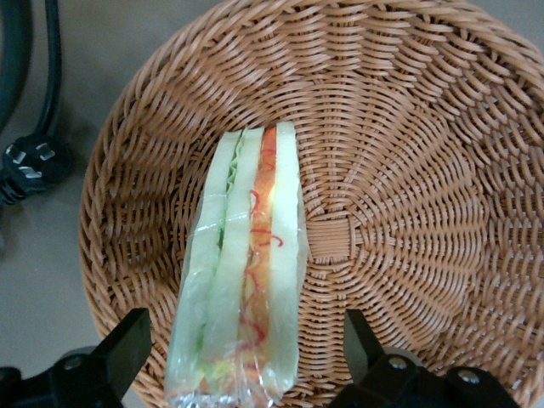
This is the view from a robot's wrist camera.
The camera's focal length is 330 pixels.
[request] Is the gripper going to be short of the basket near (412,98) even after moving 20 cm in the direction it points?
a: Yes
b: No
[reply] b
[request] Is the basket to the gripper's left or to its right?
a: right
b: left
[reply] a
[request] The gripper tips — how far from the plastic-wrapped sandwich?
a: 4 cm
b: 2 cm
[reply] a
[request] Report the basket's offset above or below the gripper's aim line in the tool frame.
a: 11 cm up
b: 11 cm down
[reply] a
